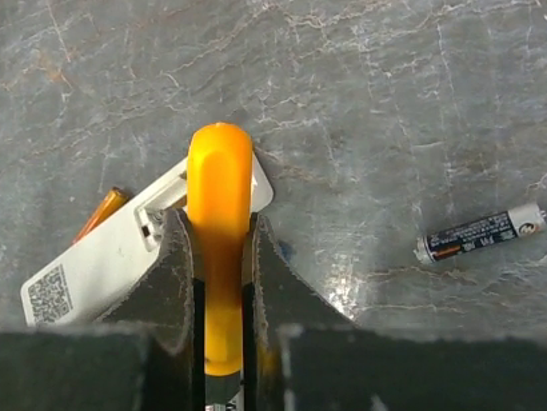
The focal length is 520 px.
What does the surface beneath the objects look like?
It is a grey, stone-like surface with pale, marble-style veins.
Quick one: depth of the white remote at <143, 243>? Answer in inches. A rough figure will do.
9 in
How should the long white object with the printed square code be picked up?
Gently, by its long sides
Which sits further from the lens, the dark battery at <480, 239> or the spot at <219, 183>?
The dark battery
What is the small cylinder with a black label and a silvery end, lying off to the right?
It is a small cylindrical battery.
Figure out whether the point at <424, 352> or the point at <474, 252> is nearer the camera.
The point at <424, 352>
